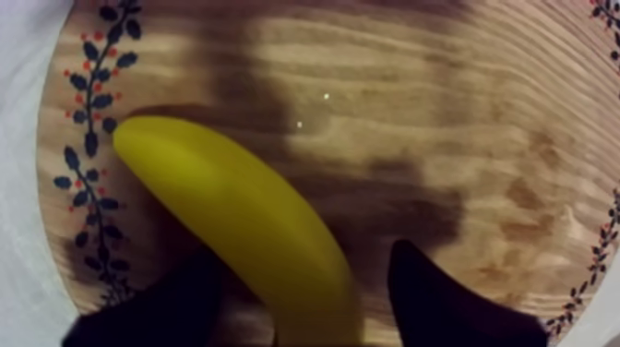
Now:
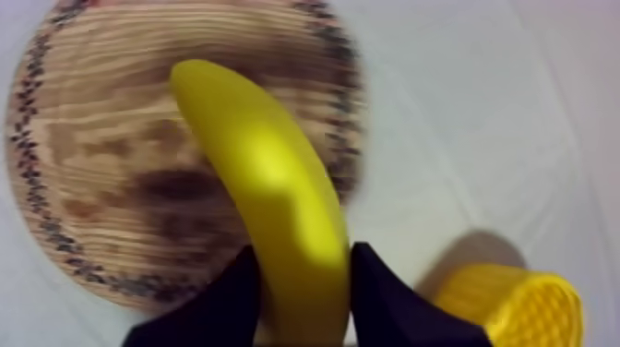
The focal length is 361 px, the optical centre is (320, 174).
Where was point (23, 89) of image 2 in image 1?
[88, 65]
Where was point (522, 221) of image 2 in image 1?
out of view
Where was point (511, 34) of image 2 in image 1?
out of view
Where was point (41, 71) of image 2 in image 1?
[143, 30]
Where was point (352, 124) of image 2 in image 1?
[617, 237]
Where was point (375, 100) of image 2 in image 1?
out of view
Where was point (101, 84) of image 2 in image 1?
[306, 99]
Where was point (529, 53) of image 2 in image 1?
out of view
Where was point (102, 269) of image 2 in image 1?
out of view
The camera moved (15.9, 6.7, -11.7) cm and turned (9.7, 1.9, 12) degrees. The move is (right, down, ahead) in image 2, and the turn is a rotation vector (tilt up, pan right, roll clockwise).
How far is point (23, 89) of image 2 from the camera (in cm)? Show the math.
In image 1: (88, 65)
Lens distortion: too large to triangulate
Estimated depth ≈ 21.3 cm
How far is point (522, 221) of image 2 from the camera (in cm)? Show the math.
In image 1: out of view, so can't triangulate
Estimated depth ≈ 34.7 cm
